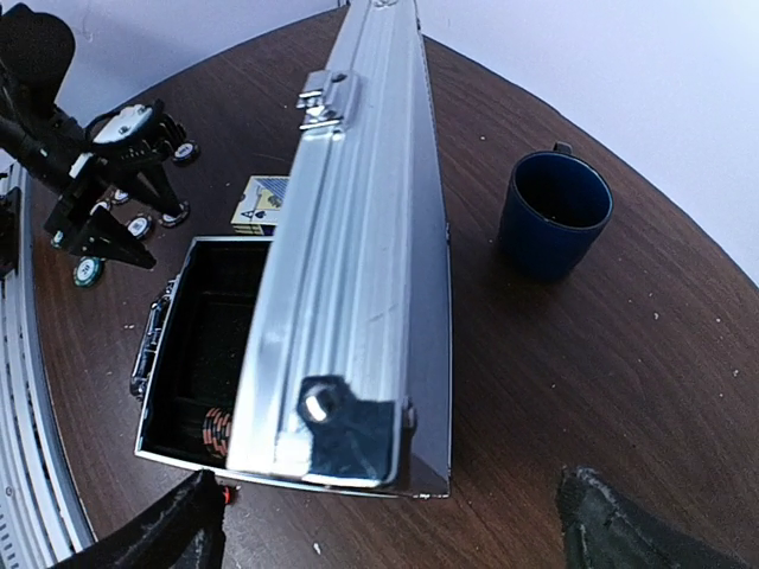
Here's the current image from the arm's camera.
Question: Is the separation between the dark blue mug and the tool tip below 60 cm? Answer yes or no.
Answer: yes

